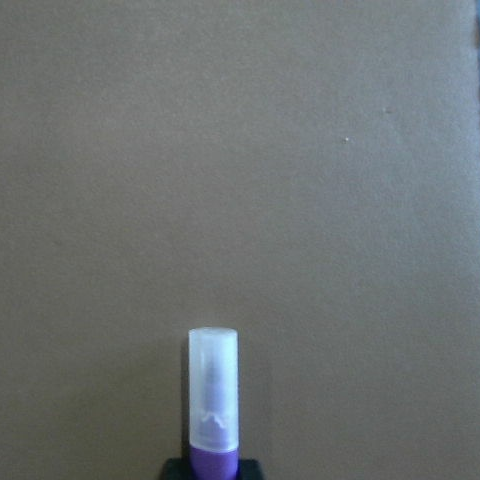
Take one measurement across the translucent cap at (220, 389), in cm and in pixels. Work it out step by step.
True size ≈ 1.5 cm
Opposite edges: (189, 389), (237, 389)
Size in the image = 237 - 189 = 48 px
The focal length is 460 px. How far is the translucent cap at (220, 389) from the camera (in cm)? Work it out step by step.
Depth = focal length × true size / size in the image = 460 × 1.5 / 48 = 14.4 cm
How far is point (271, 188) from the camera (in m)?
0.165
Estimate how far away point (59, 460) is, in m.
0.148
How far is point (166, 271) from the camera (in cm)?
15.7
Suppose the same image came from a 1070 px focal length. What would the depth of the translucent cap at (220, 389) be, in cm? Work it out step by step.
Depth = focal length × true size / size in the image = 1070 × 1.5 / 48 = 33.4 cm
